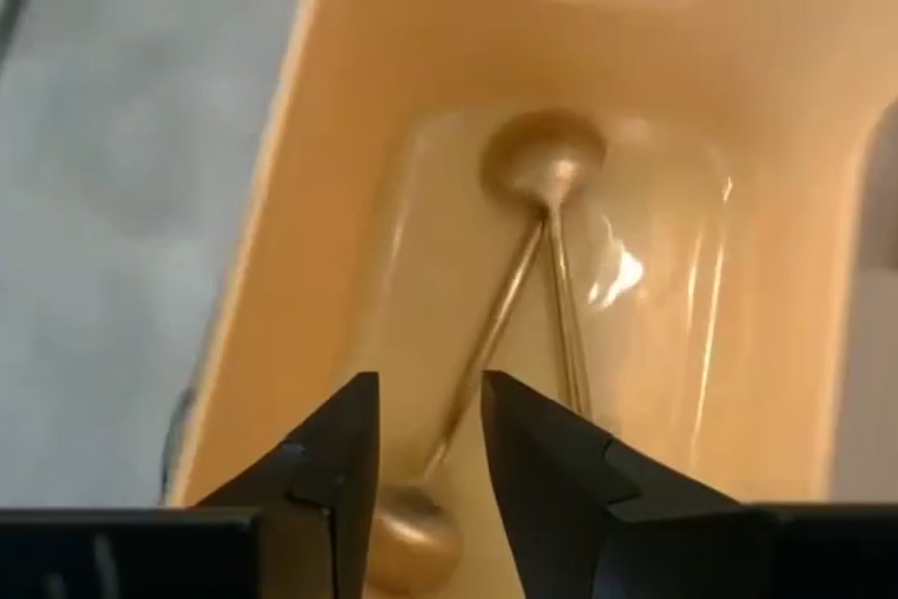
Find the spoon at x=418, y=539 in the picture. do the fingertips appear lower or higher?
higher
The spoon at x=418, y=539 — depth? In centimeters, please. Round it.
16 centimeters
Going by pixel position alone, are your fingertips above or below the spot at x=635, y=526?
above
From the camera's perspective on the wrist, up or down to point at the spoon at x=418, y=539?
down
